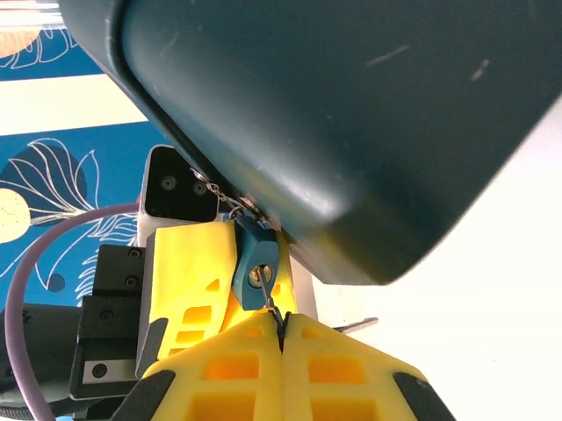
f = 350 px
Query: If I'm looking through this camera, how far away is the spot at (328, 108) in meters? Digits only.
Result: 0.044
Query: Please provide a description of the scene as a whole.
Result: A dark blue-green box with a few scuff marks fills much of the upper part of the view, with a small padlock and a thin chain at its edge. Yellow gripper fingers with openings in them reach in from below, alongside black mechanical parts and a purple-grey cable. A pale surface lies to the right, and a blue and white material with floral line drawings is visible on the left.
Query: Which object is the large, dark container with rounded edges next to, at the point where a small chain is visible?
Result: The dark container is next to a small teal padlock.
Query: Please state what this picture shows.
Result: The picture shows a yellow-fingered gripper at a small teal padlock that hangs beside a large, dark blue-green box.
